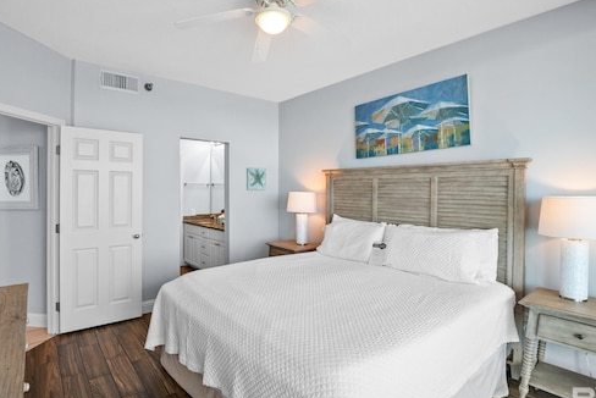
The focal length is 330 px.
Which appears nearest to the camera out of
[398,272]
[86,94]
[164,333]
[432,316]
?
[432,316]

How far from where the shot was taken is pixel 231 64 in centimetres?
335

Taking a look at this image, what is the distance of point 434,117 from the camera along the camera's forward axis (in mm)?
3155

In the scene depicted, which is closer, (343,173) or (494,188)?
(494,188)

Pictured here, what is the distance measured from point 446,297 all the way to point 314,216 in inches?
94.9

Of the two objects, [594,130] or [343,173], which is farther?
[343,173]

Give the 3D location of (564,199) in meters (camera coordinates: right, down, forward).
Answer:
(1.68, 0.00, 2.15)

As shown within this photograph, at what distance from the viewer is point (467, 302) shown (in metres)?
2.05

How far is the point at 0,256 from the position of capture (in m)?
3.27

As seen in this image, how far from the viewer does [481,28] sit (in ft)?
8.93

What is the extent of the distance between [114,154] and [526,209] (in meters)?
3.79

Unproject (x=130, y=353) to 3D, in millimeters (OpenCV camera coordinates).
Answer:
(-1458, 1334, 2810)

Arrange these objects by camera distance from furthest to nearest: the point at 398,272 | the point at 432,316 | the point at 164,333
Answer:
the point at 398,272
the point at 164,333
the point at 432,316

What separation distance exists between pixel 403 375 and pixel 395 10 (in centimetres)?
233

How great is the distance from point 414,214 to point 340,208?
937 millimetres

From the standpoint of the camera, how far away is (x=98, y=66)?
3.33m

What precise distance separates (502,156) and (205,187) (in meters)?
5.06

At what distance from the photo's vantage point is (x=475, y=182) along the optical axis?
9.33ft

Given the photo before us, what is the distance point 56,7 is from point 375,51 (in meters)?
2.60

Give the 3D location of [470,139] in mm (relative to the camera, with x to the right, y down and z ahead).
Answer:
(1500, -520, 2937)

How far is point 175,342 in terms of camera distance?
6.85ft

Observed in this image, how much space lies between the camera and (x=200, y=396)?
1.99 meters

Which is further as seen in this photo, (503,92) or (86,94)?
(86,94)
